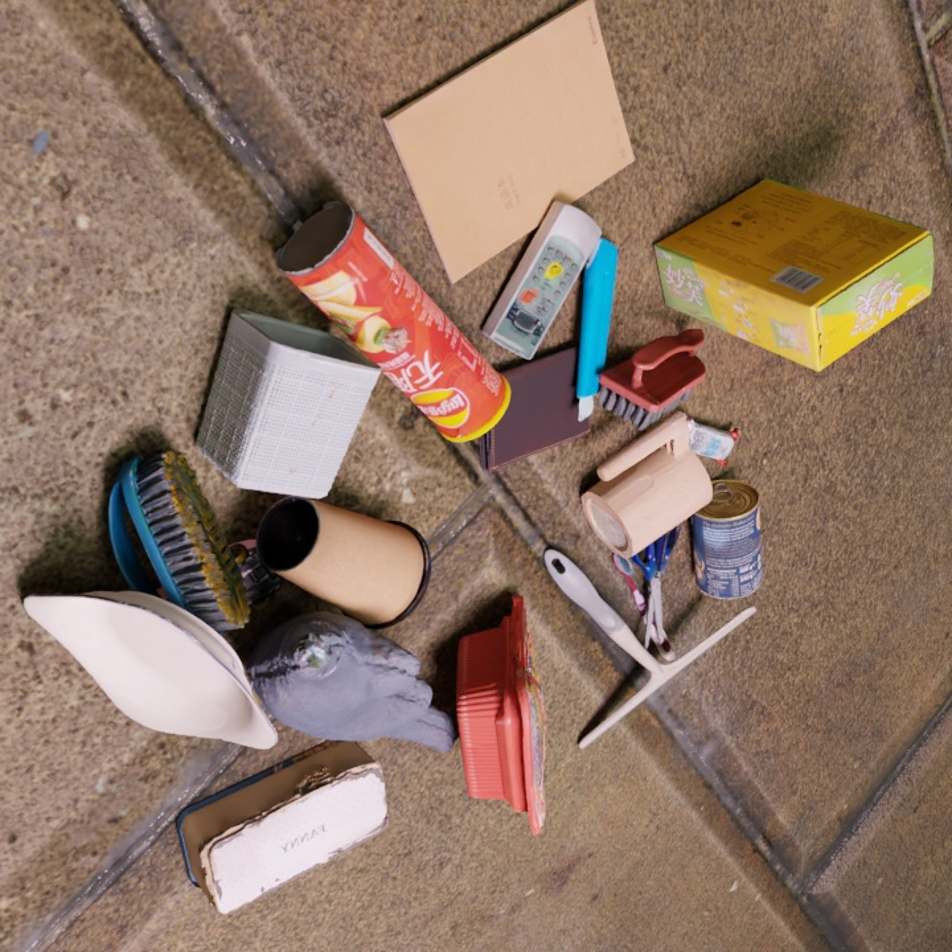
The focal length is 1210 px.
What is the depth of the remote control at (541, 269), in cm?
104.7
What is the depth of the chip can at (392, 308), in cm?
94.3
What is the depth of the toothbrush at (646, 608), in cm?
131.1
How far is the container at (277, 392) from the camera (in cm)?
89.1
